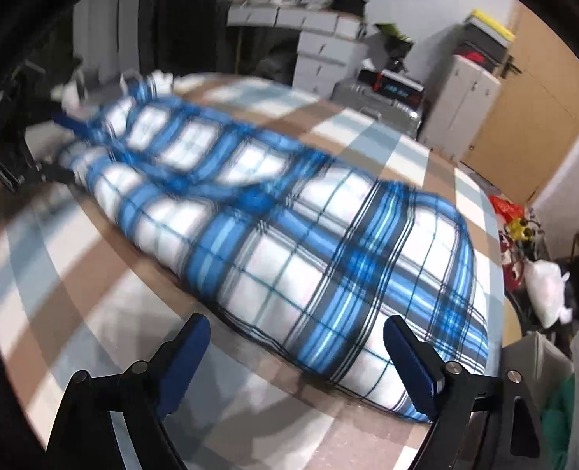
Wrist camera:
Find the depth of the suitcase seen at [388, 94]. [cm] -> 91.3 cm
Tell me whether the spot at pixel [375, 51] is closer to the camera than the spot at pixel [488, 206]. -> no
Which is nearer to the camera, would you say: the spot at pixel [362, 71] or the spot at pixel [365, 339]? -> the spot at pixel [365, 339]
